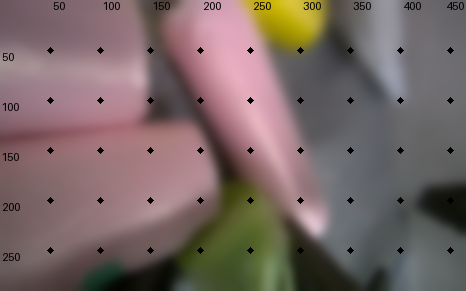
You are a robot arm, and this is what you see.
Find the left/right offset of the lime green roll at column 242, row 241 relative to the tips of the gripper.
0.004 m to the right

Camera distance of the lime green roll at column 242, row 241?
0.064 m

